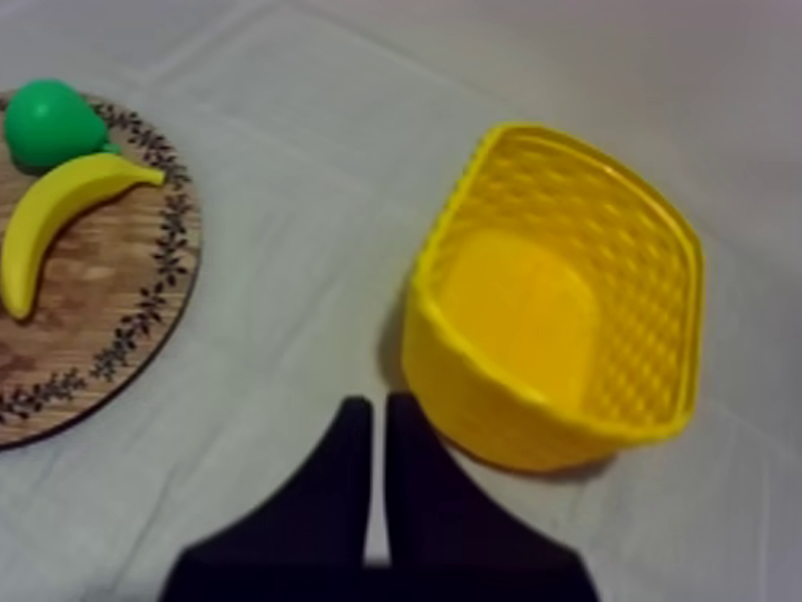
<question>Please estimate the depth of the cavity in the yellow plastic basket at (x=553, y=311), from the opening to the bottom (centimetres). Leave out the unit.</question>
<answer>10.5</answer>
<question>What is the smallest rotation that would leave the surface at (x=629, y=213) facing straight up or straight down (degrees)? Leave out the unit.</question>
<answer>81</answer>
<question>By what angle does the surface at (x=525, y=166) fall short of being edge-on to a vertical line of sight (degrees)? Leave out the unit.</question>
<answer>5</answer>
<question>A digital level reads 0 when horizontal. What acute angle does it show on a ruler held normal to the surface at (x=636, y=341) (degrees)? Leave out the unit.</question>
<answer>18</answer>
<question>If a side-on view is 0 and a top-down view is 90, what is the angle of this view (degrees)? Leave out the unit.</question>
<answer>54</answer>
